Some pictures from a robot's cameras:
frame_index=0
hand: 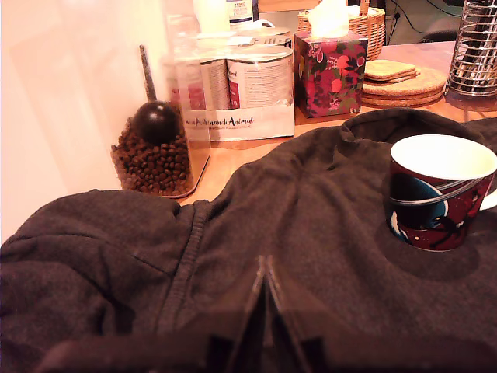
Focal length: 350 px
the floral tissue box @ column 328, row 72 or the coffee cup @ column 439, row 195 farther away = floral tissue box
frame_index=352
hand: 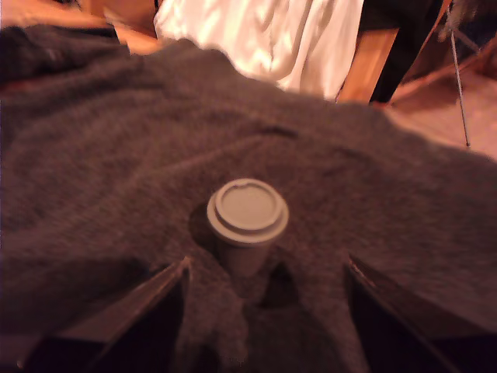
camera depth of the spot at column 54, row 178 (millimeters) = 207
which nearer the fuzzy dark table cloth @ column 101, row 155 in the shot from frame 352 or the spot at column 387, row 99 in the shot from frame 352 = fuzzy dark table cloth @ column 101, row 155 in the shot from frame 352
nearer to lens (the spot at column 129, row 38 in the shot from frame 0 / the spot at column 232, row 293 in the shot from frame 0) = spot at column 232, row 293 in the shot from frame 0
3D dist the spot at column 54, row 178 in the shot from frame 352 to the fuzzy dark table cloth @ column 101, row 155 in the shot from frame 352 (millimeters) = 30
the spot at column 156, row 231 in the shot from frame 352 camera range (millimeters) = 181
